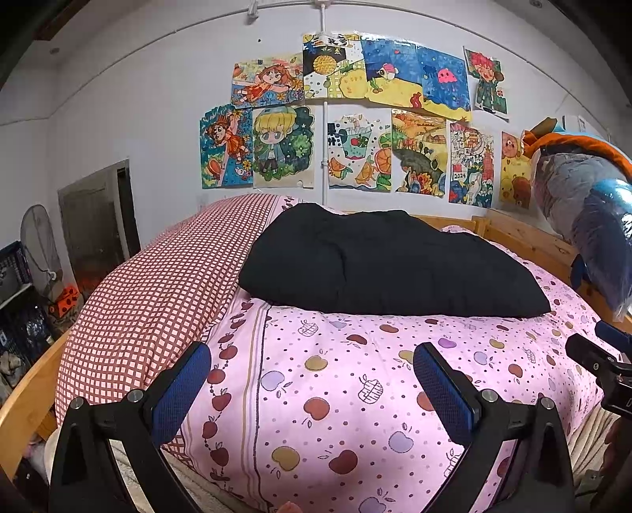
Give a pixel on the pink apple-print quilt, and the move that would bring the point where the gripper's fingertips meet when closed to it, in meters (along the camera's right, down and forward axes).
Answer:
[340,379], offset (0.023, 0.052, 0.058)

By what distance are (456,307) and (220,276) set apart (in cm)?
35.4

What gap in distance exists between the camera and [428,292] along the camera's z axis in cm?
30.6

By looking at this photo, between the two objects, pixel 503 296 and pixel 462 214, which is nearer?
pixel 503 296

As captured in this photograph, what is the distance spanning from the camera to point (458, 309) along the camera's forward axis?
0.999 ft

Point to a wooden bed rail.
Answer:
(525, 241)

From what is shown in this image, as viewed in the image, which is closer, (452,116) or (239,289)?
(239,289)

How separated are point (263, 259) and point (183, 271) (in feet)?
0.426

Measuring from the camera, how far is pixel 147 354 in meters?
0.209

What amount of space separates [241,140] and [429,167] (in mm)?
819

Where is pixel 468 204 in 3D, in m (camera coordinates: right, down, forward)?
(0.736, -0.331, 0.944)

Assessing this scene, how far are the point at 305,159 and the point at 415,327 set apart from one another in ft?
2.847

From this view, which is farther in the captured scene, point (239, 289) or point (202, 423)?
point (239, 289)

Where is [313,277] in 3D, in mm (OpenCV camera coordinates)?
(1, 4, 320)

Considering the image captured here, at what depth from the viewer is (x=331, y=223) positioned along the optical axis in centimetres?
41.7

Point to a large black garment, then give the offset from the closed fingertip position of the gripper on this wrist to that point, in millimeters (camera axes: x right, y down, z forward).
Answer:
(387, 264), offset (103, -48, 193)

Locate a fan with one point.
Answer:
(40, 249)

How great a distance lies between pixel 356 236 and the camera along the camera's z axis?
380 millimetres

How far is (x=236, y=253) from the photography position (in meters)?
0.409

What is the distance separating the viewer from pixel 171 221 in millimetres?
1067

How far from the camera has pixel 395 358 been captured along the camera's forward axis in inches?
8.18

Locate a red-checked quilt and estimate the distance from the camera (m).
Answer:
(158, 292), 0.288 m
